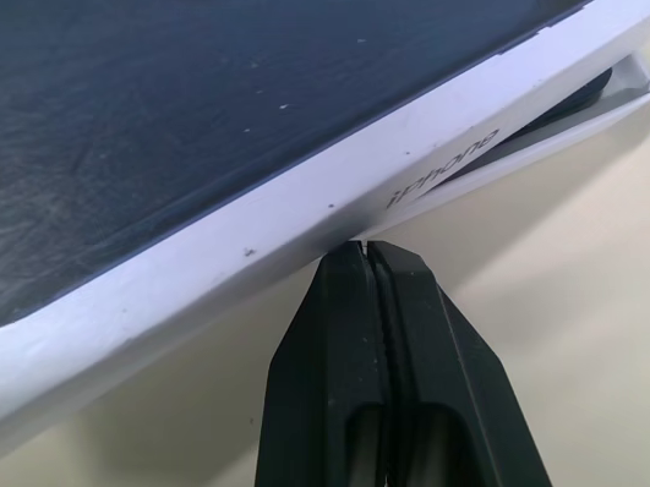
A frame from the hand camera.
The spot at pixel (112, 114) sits 69 mm from the camera.
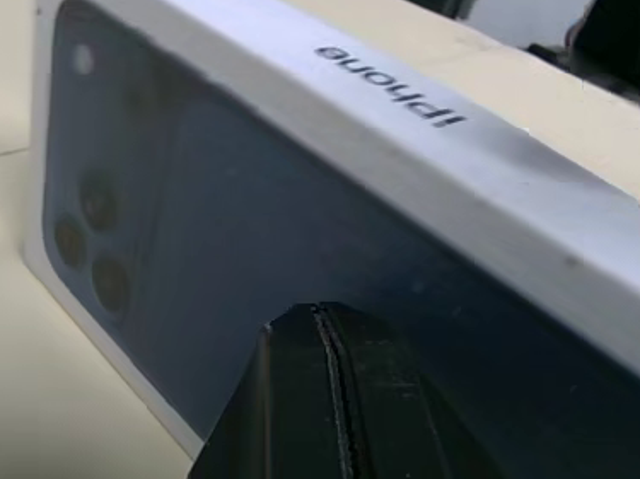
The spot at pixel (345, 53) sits 124 mm from the camera.
